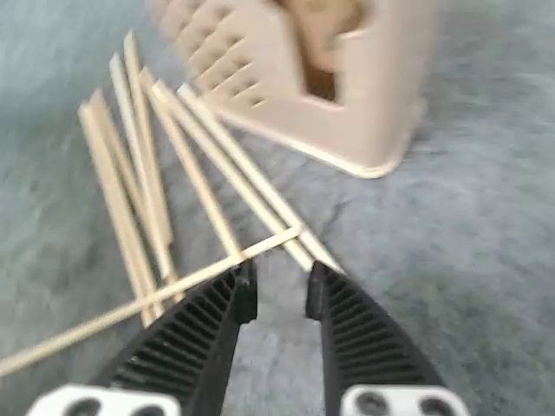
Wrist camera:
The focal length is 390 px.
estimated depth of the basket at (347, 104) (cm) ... 19.6
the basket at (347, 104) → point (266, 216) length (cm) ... 8.2
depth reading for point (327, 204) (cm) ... 23.5
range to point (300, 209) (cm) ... 23.6
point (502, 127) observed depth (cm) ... 24.0
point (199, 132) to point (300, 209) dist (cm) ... 9.4
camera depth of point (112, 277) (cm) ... 23.6
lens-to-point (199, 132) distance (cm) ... 27.1
